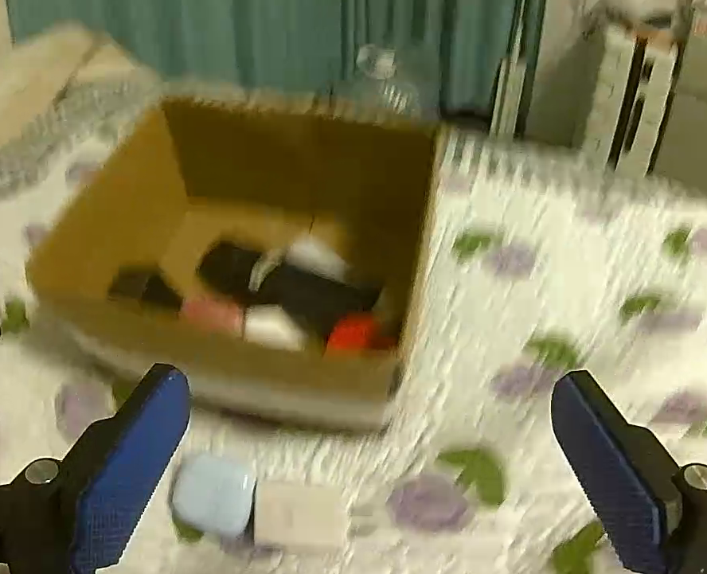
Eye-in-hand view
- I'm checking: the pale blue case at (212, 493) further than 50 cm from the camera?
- nope
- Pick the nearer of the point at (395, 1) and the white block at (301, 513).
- The nearer one is the white block at (301, 513).
